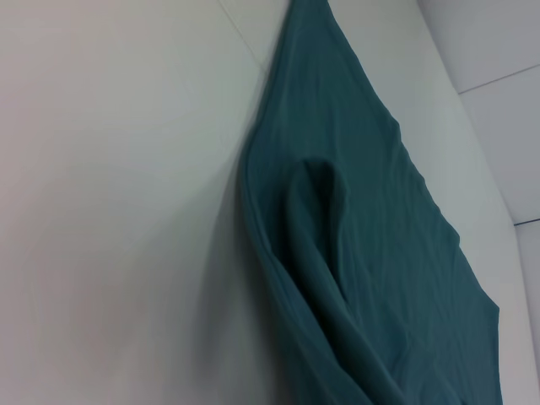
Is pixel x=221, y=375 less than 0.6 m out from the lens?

Yes.

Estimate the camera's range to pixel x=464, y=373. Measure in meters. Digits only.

0.535

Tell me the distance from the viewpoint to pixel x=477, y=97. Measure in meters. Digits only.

0.953

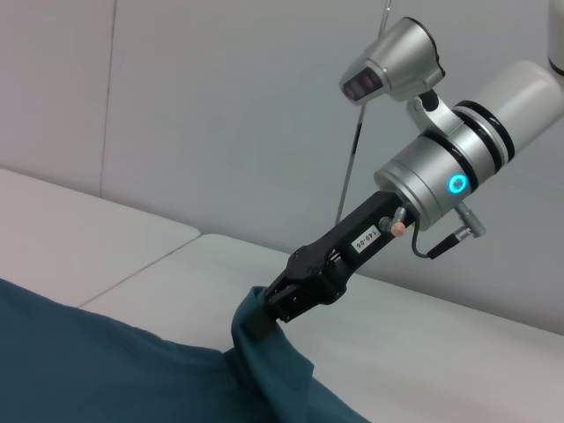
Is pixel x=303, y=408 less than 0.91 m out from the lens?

Yes.

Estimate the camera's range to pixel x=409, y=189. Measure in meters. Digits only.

0.404

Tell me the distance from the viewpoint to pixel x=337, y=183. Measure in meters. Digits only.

0.755

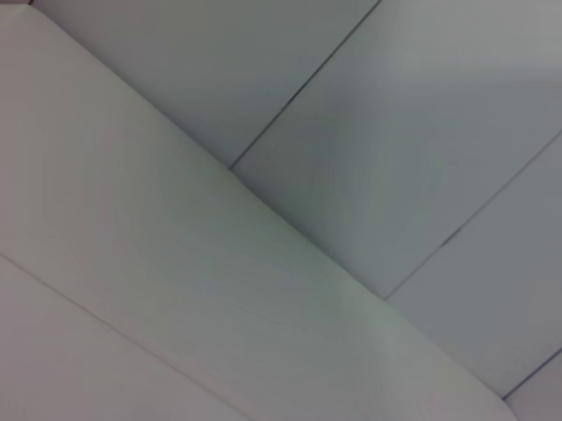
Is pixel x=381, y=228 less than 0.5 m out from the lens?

No.

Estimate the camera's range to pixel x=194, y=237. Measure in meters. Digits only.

0.569

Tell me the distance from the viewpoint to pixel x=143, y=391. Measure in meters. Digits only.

0.316

